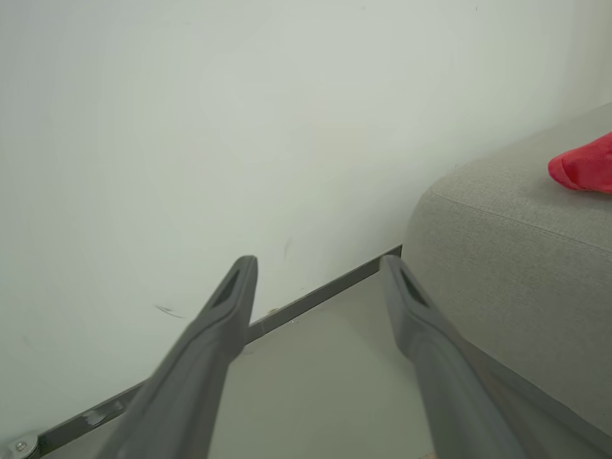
### How far away does the surface at x=417, y=424 sit from the point where this was shot?
Approx. 0.520 meters

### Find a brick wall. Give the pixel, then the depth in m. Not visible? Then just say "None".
None

### Give the pixel coordinates of the grey seat. Not visible? Then just say "None".
x=586, y=275

